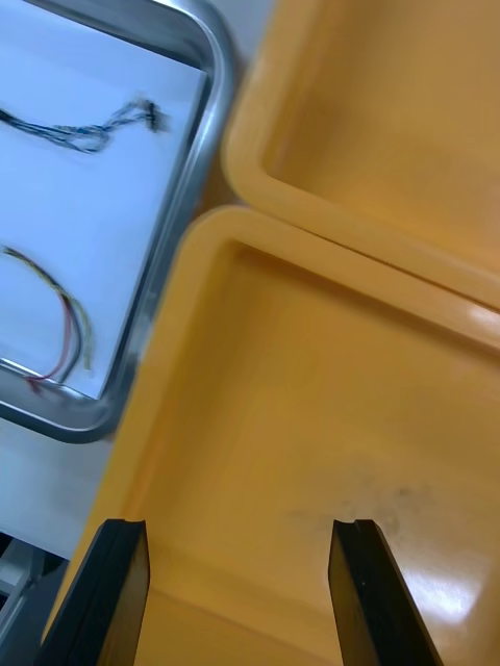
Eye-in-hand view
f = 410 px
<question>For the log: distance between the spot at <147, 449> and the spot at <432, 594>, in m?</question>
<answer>0.237 m</answer>
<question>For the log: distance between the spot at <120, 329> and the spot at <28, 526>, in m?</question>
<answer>0.178 m</answer>
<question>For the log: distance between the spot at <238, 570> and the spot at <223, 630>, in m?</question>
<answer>0.050 m</answer>
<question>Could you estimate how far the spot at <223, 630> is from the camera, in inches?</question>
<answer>12.1 in</answer>
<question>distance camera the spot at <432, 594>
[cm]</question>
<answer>29.1 cm</answer>
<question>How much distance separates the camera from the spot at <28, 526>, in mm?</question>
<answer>312 mm</answer>
